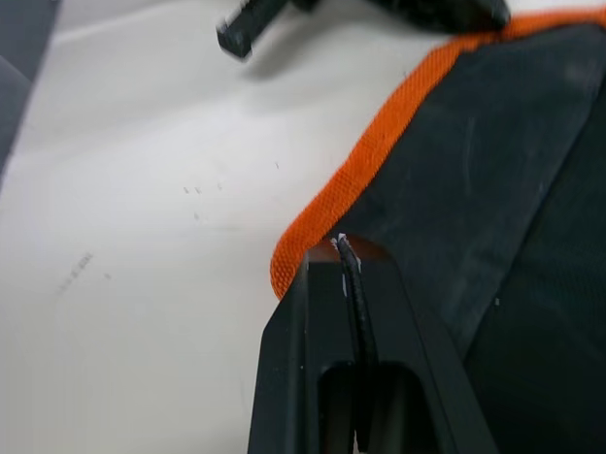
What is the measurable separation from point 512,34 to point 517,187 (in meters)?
0.07

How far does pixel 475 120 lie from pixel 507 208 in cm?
3.3

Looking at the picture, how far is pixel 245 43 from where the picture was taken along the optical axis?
146 millimetres

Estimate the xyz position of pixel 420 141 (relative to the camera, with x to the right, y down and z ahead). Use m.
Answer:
(0.038, -0.028, 0.123)

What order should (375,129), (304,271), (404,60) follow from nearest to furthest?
1. (304,271)
2. (375,129)
3. (404,60)

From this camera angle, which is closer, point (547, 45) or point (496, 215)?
point (496, 215)

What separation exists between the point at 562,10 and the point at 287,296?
0.15 meters

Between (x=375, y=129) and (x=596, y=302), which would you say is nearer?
(x=596, y=302)

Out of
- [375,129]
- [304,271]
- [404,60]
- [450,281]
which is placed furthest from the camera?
[404,60]

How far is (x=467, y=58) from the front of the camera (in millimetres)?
136

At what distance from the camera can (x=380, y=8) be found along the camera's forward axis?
15.8 centimetres

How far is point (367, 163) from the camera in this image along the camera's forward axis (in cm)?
12.3

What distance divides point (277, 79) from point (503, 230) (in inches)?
4.43

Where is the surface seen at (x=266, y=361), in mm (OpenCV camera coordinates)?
(-6, 21, 60)

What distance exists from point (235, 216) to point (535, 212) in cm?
9.3

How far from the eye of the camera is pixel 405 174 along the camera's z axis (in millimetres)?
119

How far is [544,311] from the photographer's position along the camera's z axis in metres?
0.09

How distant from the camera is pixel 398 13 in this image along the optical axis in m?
0.16

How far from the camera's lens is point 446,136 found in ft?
0.40

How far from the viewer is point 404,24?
16.3 centimetres

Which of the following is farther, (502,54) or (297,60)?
(297,60)

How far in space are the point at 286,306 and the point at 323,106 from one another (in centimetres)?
10.3

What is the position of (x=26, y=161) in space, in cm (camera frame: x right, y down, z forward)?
(-12.6, -3.0, 17.3)
